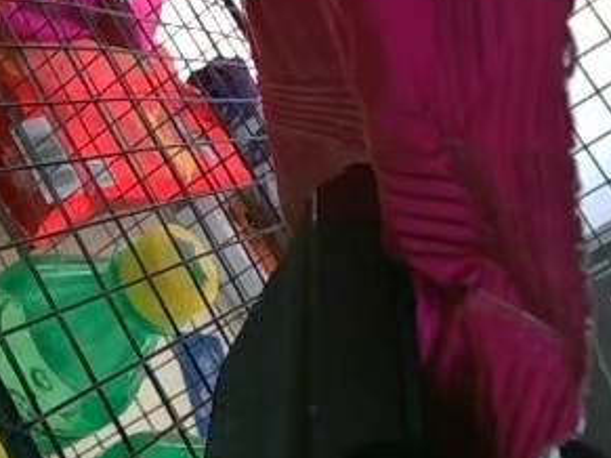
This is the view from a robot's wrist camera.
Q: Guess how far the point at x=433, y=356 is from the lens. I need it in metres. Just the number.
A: 0.067
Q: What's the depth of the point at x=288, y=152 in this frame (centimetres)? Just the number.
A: 12.5
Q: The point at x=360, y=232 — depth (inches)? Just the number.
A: 3.0
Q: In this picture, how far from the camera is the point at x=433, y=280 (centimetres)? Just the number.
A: 6.5
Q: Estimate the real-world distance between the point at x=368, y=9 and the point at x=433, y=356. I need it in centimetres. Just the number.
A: 2.8
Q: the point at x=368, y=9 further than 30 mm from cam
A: yes
